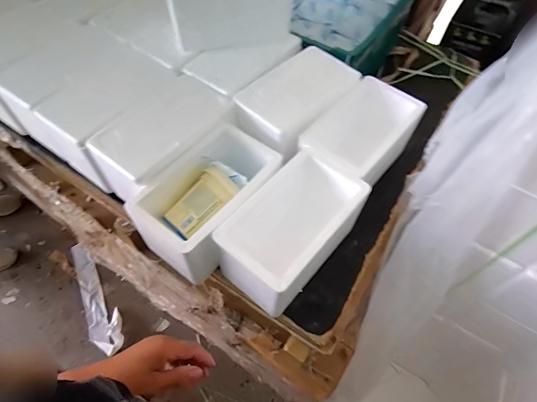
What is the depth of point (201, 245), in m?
0.614
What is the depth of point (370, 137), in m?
0.697
